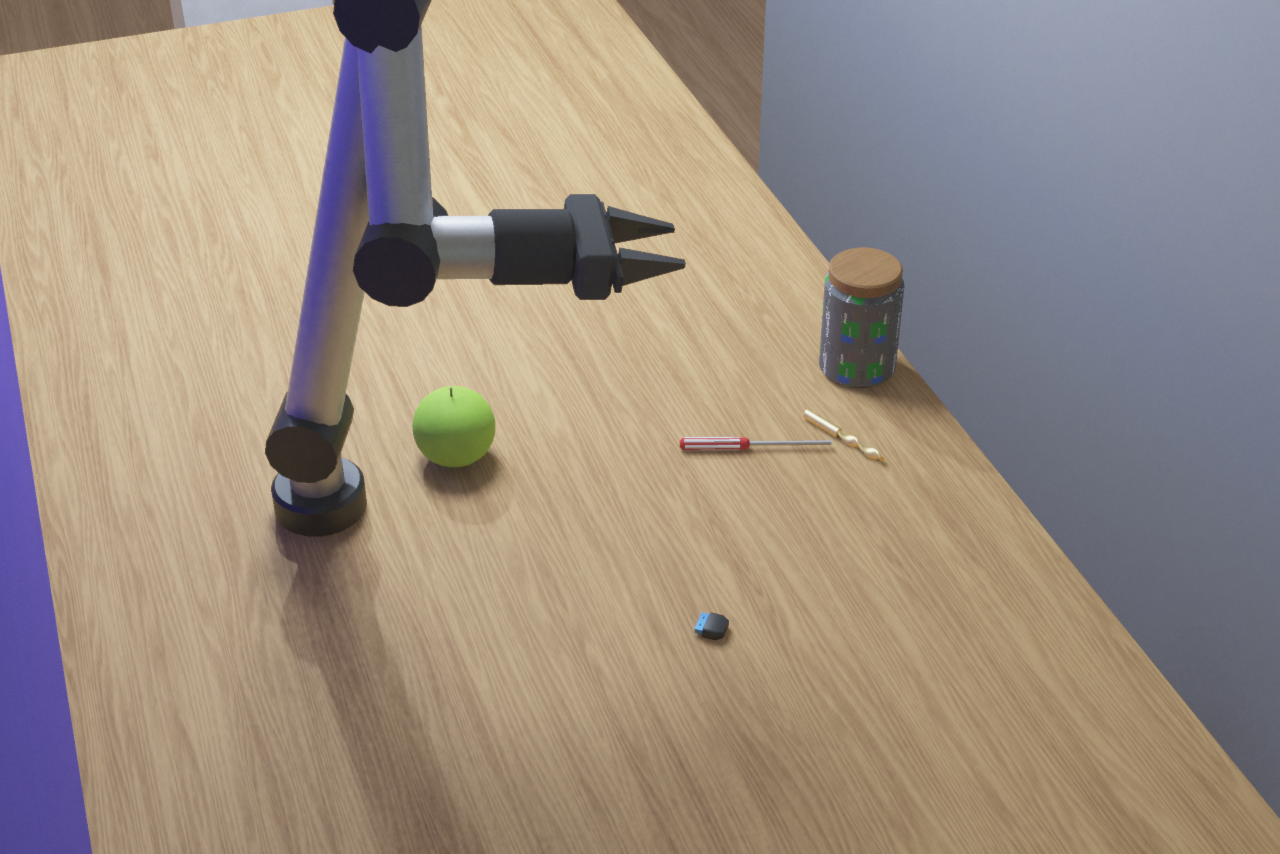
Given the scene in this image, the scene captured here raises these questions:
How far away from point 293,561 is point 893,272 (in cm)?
64.9

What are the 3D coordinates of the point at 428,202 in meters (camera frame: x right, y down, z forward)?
(-0.166, -0.177, 1.437)

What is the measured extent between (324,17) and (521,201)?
0.58 metres

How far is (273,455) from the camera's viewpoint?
1.65m

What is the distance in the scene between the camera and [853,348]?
1841 millimetres

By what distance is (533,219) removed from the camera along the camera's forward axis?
57.39 inches

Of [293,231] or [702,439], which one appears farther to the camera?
[293,231]

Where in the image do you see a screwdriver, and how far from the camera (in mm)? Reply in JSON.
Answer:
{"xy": [734, 443], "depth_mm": 1789}

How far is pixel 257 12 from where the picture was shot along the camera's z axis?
2.87 m

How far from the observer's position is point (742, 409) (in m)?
1.85

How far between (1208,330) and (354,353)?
89.2 centimetres

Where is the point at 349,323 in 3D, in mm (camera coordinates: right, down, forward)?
(-250, -89, 1571)

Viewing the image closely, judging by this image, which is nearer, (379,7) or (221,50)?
(379,7)

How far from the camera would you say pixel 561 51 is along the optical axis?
2475 millimetres

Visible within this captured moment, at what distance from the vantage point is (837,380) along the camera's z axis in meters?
1.87

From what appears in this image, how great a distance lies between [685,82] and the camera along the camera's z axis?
3.97 metres

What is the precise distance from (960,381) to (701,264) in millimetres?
568

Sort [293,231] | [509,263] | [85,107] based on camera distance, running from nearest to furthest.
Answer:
[509,263] < [293,231] < [85,107]
